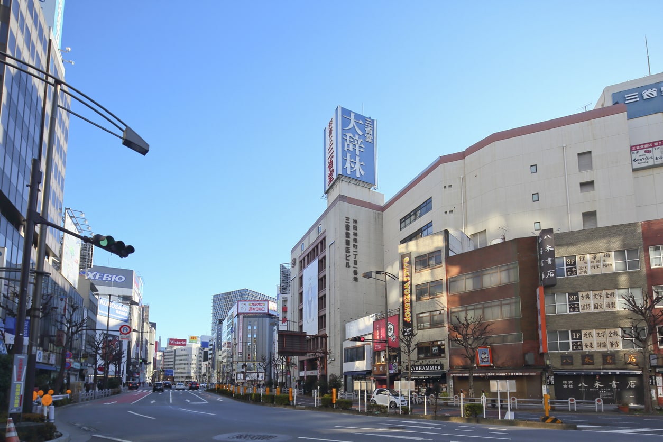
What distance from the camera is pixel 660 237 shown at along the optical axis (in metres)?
42.8

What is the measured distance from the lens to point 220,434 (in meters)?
18.7

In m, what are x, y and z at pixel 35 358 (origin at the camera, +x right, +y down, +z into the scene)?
(-8.33, 3.86, 15.02)

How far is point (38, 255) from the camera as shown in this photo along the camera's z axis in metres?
15.4

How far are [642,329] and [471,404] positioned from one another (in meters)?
20.7

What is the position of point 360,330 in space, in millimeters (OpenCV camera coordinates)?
(4118, 15679, 76312)

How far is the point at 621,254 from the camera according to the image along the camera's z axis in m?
44.3

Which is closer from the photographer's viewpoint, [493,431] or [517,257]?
[493,431]

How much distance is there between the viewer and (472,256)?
5359 cm

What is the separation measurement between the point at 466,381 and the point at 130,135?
46792mm

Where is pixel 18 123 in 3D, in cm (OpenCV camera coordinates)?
(-2641, -824, 4509)

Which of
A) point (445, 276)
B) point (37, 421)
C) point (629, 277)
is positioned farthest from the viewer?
point (445, 276)

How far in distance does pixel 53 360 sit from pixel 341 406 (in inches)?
2049

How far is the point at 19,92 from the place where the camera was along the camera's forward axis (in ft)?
146

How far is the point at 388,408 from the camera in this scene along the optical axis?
35969 millimetres

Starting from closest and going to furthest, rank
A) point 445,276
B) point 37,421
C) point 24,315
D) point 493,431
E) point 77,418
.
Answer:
1. point 24,315
2. point 37,421
3. point 493,431
4. point 77,418
5. point 445,276

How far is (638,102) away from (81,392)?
68.4 meters

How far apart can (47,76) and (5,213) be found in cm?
3706

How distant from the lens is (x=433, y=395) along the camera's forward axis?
142 feet

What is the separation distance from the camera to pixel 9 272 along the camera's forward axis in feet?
156

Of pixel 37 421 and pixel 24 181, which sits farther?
pixel 24 181

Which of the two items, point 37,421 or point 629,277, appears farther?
point 629,277

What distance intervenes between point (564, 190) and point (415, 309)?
20357 mm
